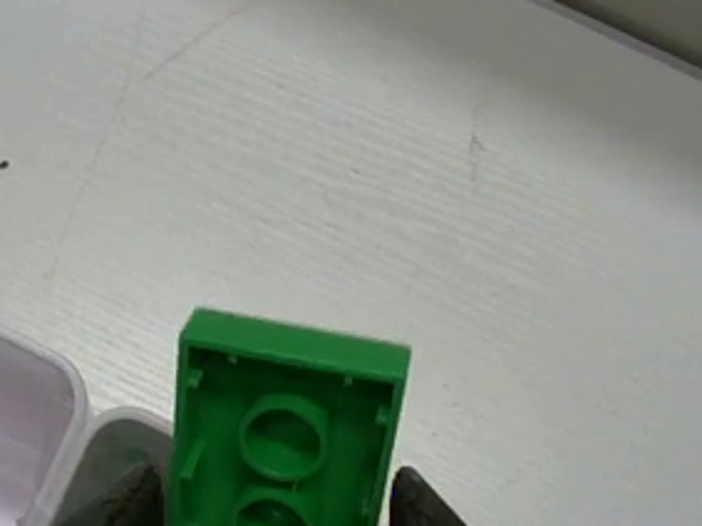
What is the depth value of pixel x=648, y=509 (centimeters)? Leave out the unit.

32.1

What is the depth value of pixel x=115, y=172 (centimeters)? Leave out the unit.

33.5

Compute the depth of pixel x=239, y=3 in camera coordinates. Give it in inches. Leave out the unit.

14.4

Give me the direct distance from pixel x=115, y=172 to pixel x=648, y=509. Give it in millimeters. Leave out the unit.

213

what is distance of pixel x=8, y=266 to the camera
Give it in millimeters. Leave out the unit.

317

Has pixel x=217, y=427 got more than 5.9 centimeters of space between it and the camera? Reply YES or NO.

YES

